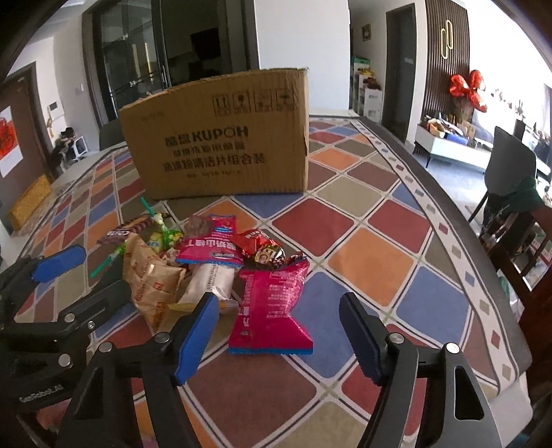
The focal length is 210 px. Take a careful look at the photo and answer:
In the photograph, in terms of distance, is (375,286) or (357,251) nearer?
(375,286)

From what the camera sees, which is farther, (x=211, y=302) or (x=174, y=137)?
(x=174, y=137)

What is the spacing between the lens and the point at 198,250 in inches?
6.60

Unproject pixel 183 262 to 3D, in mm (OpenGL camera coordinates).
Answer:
(-75, -20, -155)

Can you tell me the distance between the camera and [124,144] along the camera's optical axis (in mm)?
623

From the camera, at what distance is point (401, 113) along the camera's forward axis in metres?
2.314

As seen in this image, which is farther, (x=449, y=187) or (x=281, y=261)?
(x=449, y=187)

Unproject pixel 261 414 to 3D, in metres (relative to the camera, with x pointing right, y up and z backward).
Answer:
(-0.011, -0.109, -0.098)

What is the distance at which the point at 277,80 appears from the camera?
6.15 inches

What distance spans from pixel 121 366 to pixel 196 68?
3.896 metres

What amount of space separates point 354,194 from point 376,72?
3.794 metres

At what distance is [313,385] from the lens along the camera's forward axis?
0.111 meters

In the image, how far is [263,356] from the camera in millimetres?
130

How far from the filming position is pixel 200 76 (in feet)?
8.366

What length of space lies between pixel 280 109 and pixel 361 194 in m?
0.145

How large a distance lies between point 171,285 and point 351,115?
0.680 meters

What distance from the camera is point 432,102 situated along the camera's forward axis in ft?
5.089

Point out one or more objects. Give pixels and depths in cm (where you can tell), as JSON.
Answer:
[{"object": "yellow box", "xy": [29, 203]}, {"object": "pink packet", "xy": [270, 310], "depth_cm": 12.9}, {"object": "white packet", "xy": [210, 279], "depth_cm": 14.4}]
